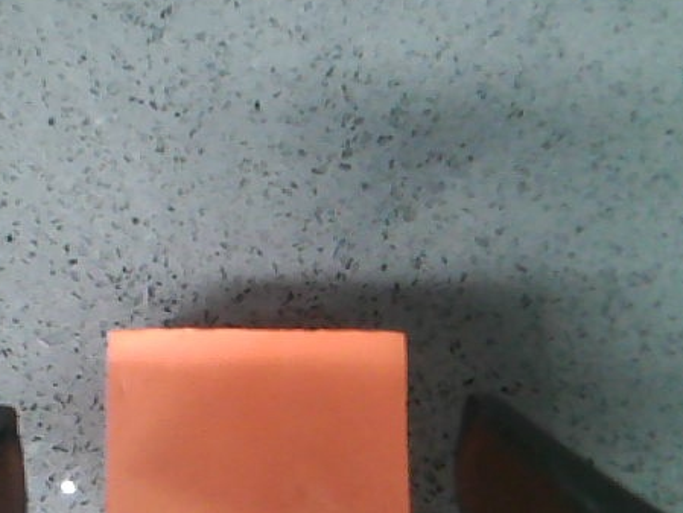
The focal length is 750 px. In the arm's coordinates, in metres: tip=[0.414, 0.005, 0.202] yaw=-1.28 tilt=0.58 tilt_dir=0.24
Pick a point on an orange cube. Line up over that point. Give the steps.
Orange cube: at (257, 480)
Going straight down, the gripper lands at: (252, 451)
Offset right in the image ~ 0.000 m
Offset up in the image ~ -0.005 m
Image right, in the arm's axes = (cos(yaw), sin(yaw)) = (cos(-1.28), sin(-1.28)) = (0.287, -0.958)
Image up, in the arm's axes = (-sin(yaw), cos(yaw)) = (0.958, 0.287)
Move = offset right * image right + offset up * image up = 0.000 * (0.287, -0.958) + (-0.005) * (0.958, 0.287) = (-0.005, -0.001) m
New position = tip + move = (0.414, 0.005) + (-0.005, -0.001) = (0.409, 0.004) m
Length of the move = sqrt((-0.005)**2 + (-0.001)**2) = 0.005 m
Already lined up (within 0.02 m)? 0.005 < 0.02, so yes
